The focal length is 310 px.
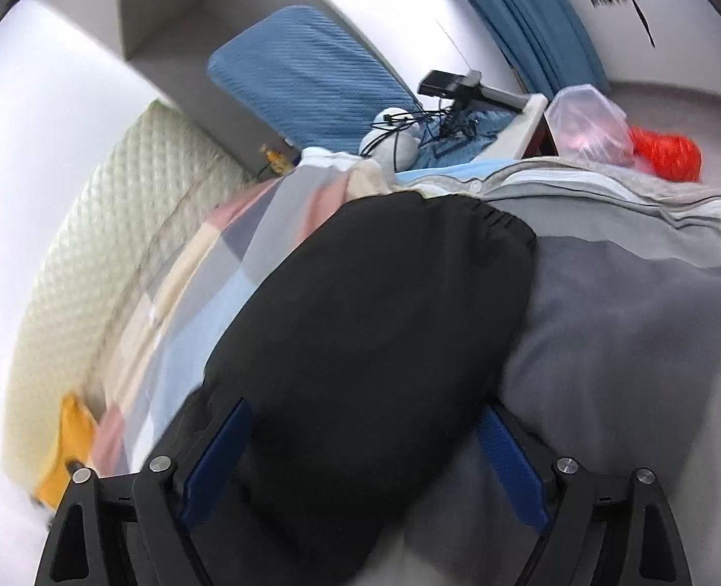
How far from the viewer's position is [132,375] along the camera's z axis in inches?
20.60

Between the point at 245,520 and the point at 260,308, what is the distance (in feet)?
0.337

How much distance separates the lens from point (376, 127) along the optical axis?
0.612m

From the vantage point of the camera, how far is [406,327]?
125mm

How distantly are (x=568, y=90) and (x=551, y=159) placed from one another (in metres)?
0.958

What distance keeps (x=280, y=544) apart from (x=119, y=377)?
2.482 feet

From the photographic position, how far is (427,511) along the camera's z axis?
101 mm

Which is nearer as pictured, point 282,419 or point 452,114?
point 282,419

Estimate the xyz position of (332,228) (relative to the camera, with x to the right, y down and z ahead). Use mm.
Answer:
(-16, -37, 176)

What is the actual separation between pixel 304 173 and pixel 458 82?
38.4 cm

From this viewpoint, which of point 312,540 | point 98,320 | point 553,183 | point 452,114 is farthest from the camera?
point 98,320

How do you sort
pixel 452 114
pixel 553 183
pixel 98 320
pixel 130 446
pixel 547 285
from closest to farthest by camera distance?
pixel 547 285, pixel 553 183, pixel 130 446, pixel 452 114, pixel 98 320

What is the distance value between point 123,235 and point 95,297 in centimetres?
21.8

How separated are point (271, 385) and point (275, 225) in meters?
0.305

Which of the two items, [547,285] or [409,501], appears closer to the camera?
[409,501]

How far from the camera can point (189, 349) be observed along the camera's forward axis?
1.212 feet

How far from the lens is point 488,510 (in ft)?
0.282

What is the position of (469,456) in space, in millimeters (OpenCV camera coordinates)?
(43, 63, 104)

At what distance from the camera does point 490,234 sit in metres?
0.145

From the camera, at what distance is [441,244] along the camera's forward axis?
5.74 inches

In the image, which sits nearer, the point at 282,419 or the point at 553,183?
the point at 282,419

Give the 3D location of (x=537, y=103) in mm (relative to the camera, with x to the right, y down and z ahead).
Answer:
(367, -404, 485)

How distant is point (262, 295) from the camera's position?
163 millimetres
